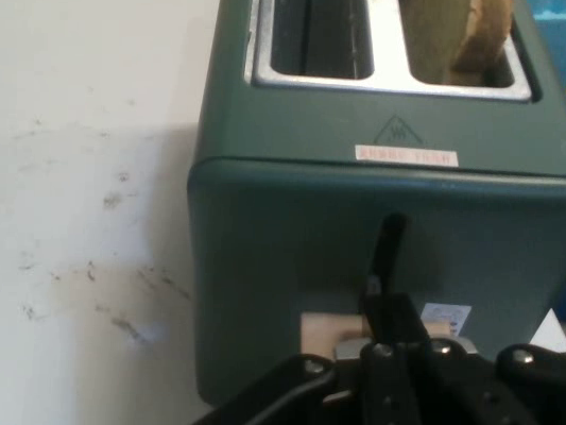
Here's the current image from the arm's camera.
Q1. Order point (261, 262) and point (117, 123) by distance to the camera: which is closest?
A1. point (261, 262)

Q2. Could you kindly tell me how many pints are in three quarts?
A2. Six pints.

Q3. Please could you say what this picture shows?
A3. It shows a close view of a green toaster holding a piece of bread, with a black gripper in front of it.

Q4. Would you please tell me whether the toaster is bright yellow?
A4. No, the toaster is dark green.

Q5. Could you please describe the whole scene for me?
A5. A dark green toaster with metal-rimmed slots stands on a white surface that has some dark scuff marks. A piece of bread sticks out of one slot, while the other slot in view looks empty. Black gripper parts reach in from the bottom of the picture, in front of the toaster's lever slot.

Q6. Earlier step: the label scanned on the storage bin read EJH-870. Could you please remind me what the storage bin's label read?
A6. The storage bin's label read EJH-870.

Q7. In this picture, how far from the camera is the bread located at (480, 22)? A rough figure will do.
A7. roughly 221 millimetres

